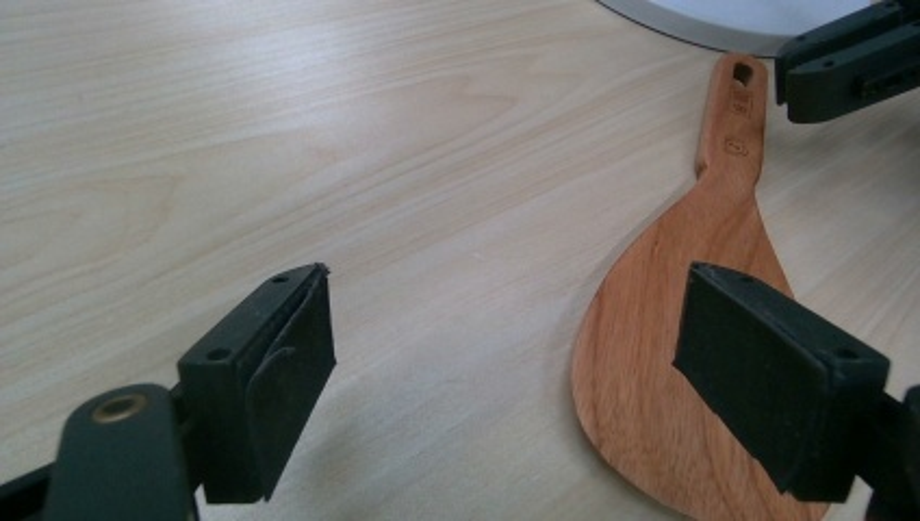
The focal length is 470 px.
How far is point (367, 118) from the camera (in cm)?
18.5
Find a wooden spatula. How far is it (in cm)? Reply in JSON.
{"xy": [665, 441], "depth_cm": 12.6}
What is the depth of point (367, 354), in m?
0.135
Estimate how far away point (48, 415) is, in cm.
11.5
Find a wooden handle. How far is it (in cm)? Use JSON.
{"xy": [730, 153], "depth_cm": 19.2}
